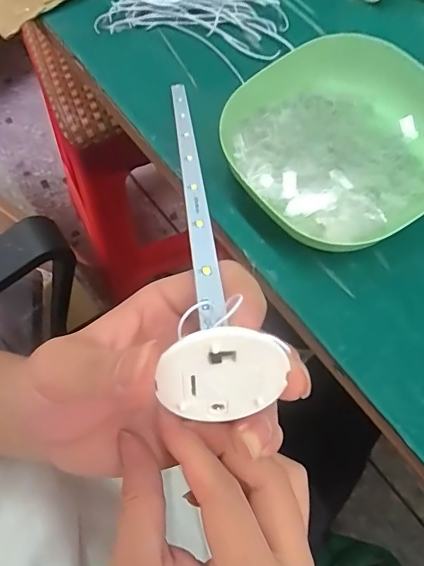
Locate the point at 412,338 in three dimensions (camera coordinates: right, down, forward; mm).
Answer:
(123, 37, 268)

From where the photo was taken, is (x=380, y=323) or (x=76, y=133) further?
(x=76, y=133)

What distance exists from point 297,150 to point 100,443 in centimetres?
23.7

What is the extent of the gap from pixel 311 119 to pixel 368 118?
0.041 metres

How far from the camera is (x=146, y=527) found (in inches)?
6.15

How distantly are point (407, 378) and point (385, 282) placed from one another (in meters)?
0.064

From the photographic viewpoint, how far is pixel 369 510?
0.889 m

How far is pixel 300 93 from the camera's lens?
0.337 meters

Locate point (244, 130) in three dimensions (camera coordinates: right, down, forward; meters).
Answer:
(0.021, -0.098, 0.316)

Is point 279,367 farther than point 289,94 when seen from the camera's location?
No

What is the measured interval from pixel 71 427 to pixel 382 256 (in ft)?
0.731

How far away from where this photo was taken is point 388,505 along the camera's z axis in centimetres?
88.9

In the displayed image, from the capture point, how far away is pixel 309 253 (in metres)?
0.292

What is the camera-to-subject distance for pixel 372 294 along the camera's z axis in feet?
0.924

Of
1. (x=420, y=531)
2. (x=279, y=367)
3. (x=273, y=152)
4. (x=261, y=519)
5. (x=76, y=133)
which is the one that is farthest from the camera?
(x=420, y=531)

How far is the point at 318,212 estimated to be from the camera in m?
0.296

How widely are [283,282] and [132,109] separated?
0.177 metres

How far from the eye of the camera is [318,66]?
33.4 centimetres

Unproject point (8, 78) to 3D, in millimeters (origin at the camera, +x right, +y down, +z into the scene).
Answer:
(-640, -619, 1444)

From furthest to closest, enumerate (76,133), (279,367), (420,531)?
(420,531) → (76,133) → (279,367)

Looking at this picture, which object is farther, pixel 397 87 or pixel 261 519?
pixel 397 87

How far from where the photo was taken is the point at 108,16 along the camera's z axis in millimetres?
380

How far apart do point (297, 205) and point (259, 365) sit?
0.197 meters
